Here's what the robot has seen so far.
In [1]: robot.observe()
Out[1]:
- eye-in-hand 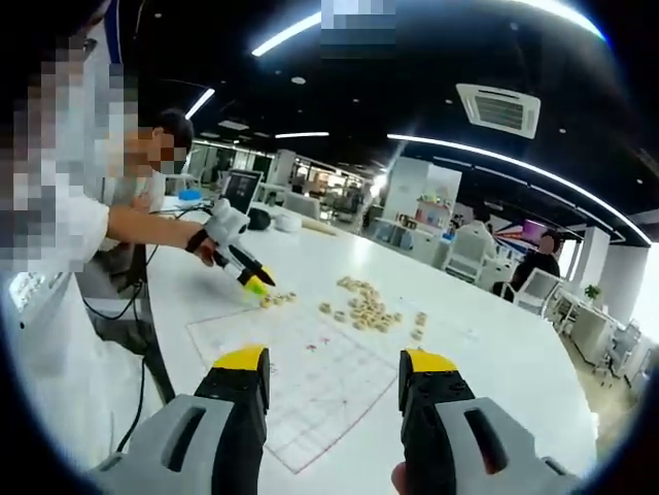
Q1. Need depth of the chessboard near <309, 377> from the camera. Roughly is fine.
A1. 0.3m

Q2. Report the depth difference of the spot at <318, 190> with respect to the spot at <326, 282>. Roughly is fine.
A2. 4.5m

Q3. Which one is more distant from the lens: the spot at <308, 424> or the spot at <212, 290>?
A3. the spot at <212, 290>

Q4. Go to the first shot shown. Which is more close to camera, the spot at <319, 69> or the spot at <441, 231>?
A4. the spot at <319, 69>

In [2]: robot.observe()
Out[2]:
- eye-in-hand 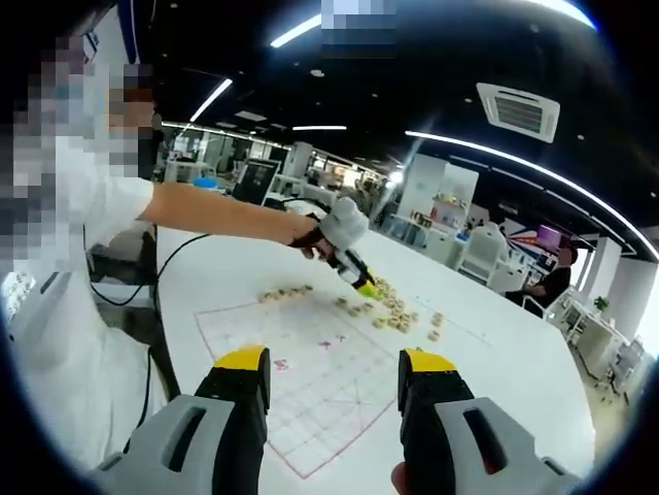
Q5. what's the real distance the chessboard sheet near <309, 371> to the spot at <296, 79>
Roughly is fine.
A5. 4.1m

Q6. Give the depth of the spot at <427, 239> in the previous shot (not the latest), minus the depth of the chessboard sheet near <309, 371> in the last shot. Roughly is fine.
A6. 3.3m

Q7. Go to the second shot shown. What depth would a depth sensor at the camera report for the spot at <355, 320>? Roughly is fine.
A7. 0.4m

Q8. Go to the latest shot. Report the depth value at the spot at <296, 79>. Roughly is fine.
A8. 2.8m

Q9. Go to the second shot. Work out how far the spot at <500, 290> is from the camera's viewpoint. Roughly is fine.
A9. 2.4m

